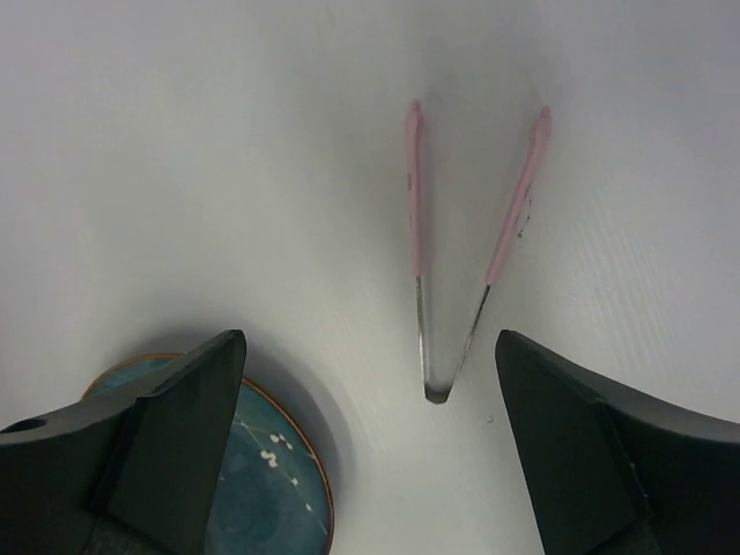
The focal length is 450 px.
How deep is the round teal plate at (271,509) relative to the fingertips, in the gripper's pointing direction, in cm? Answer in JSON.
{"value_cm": 0.5}
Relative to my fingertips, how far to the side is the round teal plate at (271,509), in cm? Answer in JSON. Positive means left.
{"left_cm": 7.5}
